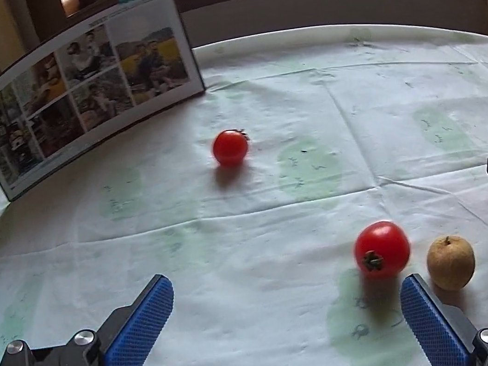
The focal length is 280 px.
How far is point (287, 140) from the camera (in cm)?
22.2
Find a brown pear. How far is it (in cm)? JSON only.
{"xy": [451, 263], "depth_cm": 11.6}
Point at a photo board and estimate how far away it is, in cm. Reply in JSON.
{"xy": [88, 80], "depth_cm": 23.7}
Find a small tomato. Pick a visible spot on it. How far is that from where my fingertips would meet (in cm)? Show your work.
Where the fingertips would meet: pixel (284, 272), depth ≈ 13.1 cm
Small tomato: pixel (230, 147), depth ≈ 19.9 cm
Ahead = object depth − fingertip depth = 19.9 − 13.1 = 6.8 cm
Right of the fingertips ≈ -3.8 cm
Down from the fingertips ≈ -7.1 cm
Total distance = √(ahead² + right² + down²) = √(6.8² + (-3.8)² + (-7.1)²) = 10.5 cm
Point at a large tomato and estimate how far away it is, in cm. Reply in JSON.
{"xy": [382, 249], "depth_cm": 12.5}
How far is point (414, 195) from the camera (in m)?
0.170
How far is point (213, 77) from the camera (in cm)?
32.4
